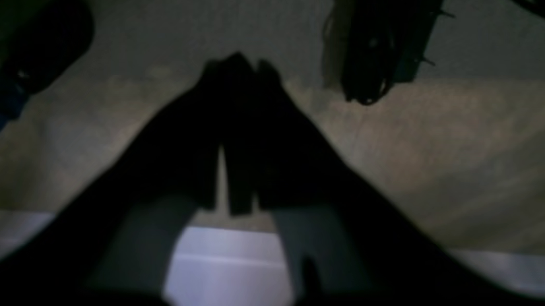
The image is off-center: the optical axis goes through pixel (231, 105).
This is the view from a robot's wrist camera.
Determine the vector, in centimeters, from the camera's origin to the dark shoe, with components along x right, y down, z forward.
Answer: -32.2, -11.8, 63.6
